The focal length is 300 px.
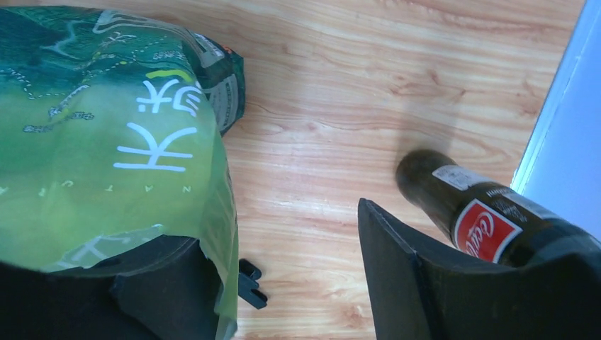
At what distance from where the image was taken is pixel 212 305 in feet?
0.339

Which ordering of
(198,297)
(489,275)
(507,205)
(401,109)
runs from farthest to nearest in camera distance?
(401,109)
(507,205)
(198,297)
(489,275)

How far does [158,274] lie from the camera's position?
64mm

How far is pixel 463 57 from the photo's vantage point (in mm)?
321

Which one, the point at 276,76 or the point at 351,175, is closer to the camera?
the point at 276,76

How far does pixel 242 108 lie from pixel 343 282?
261 mm

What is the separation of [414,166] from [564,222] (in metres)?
0.147

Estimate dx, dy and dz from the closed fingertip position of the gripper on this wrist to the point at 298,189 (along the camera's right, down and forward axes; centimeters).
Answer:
(0.7, 0.6, 20.1)

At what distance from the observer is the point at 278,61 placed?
0.996 ft

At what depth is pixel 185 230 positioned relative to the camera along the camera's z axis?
0.101m

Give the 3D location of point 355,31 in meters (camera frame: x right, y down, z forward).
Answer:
(0.058, -0.136, 0.302)

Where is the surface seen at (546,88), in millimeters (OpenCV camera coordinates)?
(283, -91, 341)

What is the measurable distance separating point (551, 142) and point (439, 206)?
0.770ft

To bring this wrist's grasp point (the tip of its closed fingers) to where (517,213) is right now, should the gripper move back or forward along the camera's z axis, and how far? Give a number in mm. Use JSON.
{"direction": "forward", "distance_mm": 54}

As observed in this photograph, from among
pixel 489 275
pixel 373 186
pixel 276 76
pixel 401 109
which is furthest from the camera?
pixel 373 186

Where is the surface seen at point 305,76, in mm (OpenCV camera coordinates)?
(8, -94, 311)

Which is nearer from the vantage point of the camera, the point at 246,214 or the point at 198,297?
the point at 198,297

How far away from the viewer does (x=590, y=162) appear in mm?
357

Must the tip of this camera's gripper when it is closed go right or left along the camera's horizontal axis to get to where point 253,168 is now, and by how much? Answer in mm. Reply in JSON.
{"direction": "left", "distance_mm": 43}

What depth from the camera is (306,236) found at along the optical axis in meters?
0.372

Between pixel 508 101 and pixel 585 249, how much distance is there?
22.4 centimetres

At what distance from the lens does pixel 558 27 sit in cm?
32.1

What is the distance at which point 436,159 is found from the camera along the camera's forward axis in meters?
0.315

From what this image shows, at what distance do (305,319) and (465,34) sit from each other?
0.397m

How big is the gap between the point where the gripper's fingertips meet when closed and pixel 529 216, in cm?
16.6

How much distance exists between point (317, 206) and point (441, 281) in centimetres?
30.1
